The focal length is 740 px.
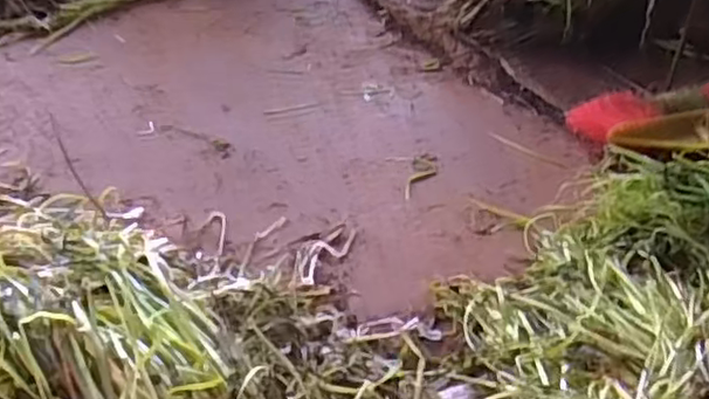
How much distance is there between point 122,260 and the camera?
944 mm

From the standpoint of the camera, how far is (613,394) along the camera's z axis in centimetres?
88.0

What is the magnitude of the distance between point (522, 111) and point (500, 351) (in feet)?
2.274

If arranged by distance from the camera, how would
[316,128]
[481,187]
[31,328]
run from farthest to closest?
[316,128] → [481,187] → [31,328]

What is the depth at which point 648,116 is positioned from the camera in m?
1.339

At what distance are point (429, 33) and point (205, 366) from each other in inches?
47.62

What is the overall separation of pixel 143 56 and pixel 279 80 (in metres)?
0.352

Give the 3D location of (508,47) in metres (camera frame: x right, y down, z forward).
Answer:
(0.347, -0.343, 1.658)

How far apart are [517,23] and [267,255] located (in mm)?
840

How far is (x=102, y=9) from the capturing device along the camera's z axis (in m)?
1.936

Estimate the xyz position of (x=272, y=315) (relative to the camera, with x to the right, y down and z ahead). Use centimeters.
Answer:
(-10.8, 15.1, 96.8)

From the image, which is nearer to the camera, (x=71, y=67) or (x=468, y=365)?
(x=468, y=365)

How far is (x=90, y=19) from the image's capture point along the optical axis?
189.4 centimetres

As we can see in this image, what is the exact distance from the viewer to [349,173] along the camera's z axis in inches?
53.74

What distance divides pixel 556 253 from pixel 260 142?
616 mm

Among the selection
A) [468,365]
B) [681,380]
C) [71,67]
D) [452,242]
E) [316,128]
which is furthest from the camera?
[71,67]

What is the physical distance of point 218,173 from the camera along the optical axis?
1.361 metres

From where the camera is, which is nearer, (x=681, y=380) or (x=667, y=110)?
(x=681, y=380)

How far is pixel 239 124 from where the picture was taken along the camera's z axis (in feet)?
4.899

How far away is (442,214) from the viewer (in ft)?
4.127

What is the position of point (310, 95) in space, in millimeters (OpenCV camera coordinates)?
(-95, -225, 1596)

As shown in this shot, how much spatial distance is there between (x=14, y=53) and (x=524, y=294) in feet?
4.397
